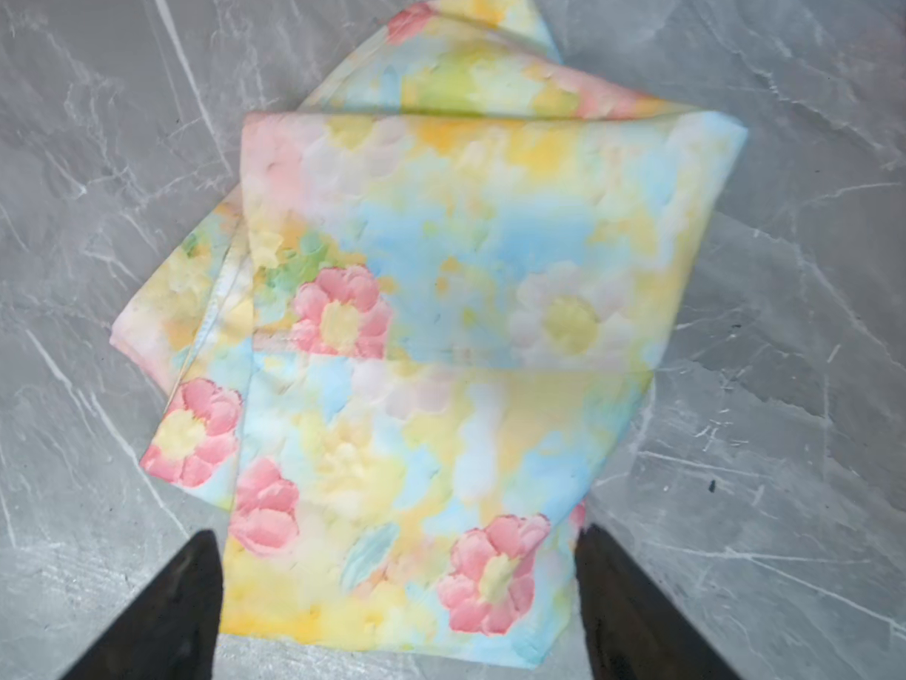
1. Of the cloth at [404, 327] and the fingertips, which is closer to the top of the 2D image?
the cloth at [404, 327]
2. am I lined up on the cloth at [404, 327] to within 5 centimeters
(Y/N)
Y
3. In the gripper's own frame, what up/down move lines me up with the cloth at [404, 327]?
down: 2.5 centimeters
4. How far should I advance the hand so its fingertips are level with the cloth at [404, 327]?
11.5 centimeters
